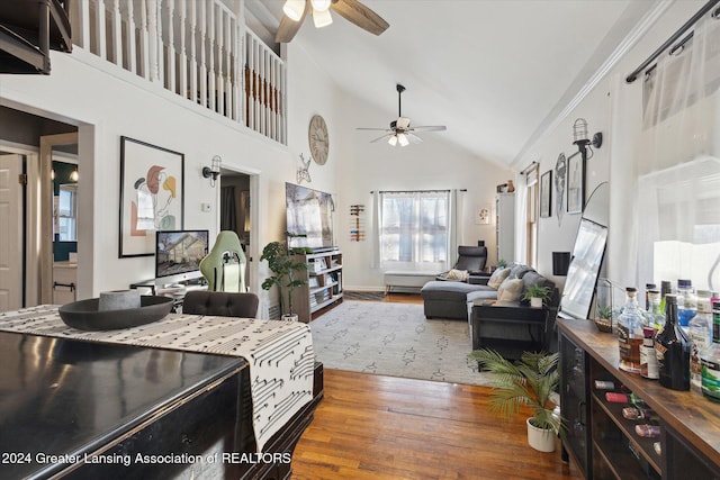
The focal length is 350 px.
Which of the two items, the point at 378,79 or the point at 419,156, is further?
the point at 419,156

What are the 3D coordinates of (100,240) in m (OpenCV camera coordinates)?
(-1.90, 0.00, 2.58)

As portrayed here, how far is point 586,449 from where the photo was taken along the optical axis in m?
1.60

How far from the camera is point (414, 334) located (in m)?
4.39

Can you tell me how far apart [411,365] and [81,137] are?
3.26m

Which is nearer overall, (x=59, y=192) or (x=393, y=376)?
(x=393, y=376)

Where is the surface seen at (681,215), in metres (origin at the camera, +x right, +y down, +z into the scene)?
(1.34, -0.10, 1.46)

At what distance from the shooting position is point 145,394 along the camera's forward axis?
0.63 m

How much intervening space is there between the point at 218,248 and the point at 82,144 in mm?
1188

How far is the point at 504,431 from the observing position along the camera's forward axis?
2271mm

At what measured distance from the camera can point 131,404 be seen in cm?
59

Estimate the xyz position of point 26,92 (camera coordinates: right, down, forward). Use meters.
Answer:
(-1.97, -0.87, 2.07)

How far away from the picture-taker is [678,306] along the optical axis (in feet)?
4.01

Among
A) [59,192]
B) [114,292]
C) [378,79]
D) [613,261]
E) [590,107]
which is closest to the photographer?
[114,292]

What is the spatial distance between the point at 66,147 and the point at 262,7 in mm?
2972

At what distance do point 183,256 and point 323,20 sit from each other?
2.31 m

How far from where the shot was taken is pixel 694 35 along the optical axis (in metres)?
1.40

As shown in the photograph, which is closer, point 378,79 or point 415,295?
point 378,79

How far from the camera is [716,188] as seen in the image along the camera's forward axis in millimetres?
1275

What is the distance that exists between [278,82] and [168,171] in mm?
2667

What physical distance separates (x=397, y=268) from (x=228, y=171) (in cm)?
421

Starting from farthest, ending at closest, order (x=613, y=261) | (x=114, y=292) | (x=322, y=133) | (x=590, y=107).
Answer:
(x=322, y=133) > (x=590, y=107) > (x=613, y=261) > (x=114, y=292)

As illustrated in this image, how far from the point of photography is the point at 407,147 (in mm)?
7441
